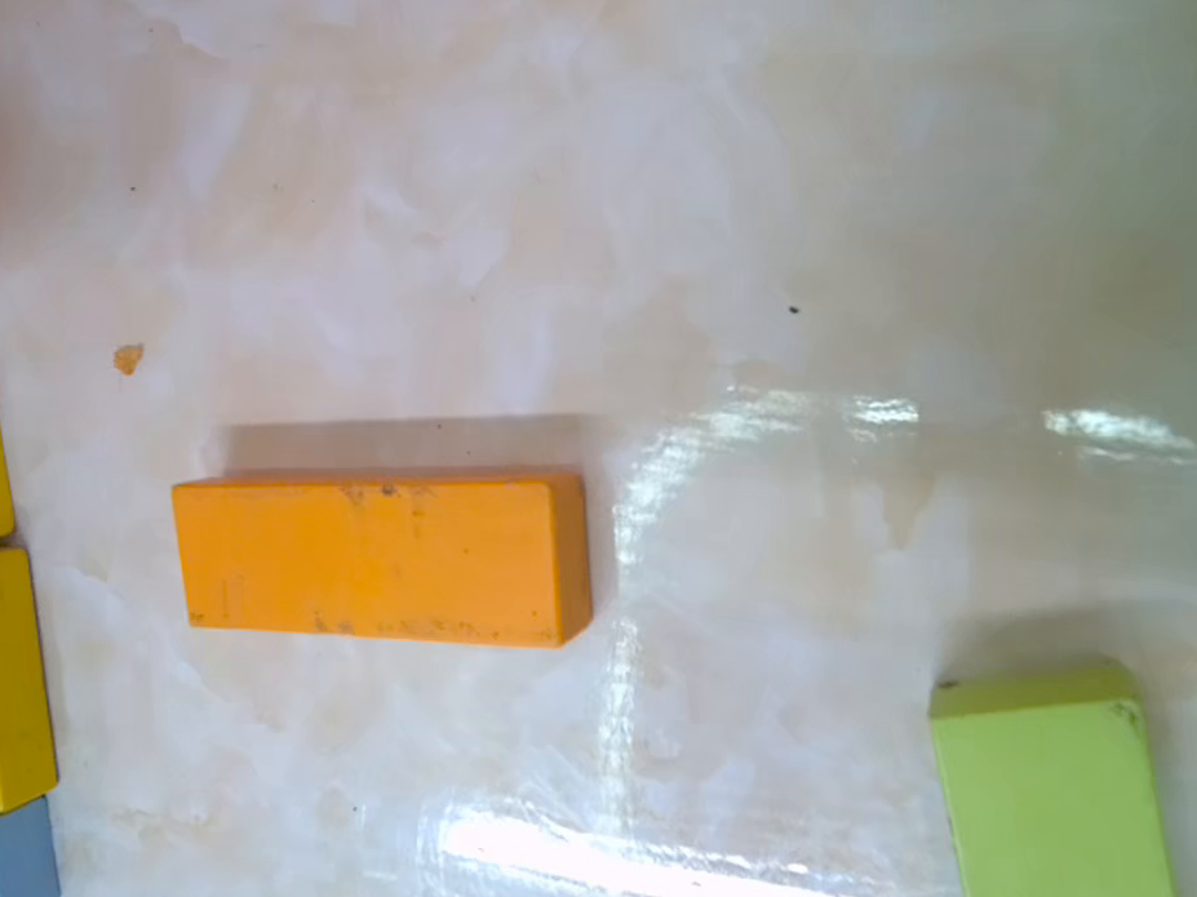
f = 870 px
> How wide is the orange block at (407,556) where the fingers would close on it?
~2.9cm
> Distance, the green block at (1045,755) to the orange block at (407,556)?
~11.3cm
> Of the two, the orange block at (407,556) and the green block at (1045,755), which one is farther back?
the orange block
